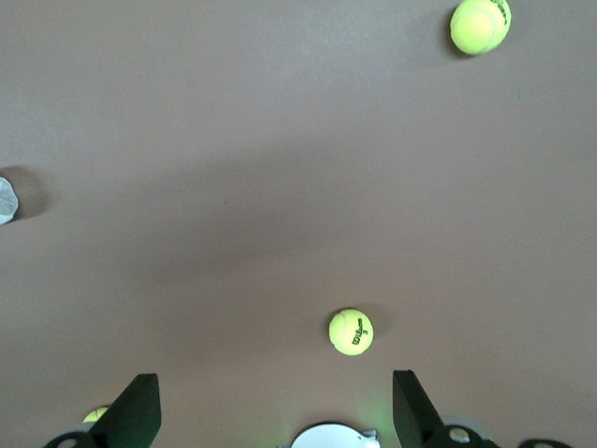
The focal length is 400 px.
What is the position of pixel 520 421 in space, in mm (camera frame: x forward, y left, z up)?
(707, -407, -363)

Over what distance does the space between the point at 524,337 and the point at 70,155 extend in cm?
76.1

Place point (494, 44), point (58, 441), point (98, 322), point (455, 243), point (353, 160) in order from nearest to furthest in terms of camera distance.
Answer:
point (58, 441) → point (494, 44) → point (353, 160) → point (455, 243) → point (98, 322)

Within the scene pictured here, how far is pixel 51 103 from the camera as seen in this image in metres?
0.536

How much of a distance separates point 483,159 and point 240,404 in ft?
1.857

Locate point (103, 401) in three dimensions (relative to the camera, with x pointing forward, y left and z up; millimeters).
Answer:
(690, 344, -313)

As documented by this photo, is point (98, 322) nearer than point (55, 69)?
No

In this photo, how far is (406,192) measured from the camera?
1.882 feet

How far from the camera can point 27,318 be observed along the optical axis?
0.639 meters

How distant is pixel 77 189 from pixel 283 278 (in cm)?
32.8

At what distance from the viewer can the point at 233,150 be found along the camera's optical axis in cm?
55.6

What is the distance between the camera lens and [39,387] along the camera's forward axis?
680 millimetres

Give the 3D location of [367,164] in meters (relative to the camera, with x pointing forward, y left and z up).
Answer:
(0.561, -0.098, 0.084)

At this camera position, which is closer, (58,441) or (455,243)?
(58,441)

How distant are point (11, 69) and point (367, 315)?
0.610 meters

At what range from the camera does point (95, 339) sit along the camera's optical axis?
25.65 inches

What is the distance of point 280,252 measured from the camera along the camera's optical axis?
1.981ft

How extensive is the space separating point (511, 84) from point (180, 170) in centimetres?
46.7

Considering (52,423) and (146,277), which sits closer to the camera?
(146,277)

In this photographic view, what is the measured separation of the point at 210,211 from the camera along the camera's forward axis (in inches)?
22.97

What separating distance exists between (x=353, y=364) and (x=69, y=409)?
510 millimetres

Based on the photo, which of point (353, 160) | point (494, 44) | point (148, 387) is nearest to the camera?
point (148, 387)

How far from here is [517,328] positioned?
645 millimetres
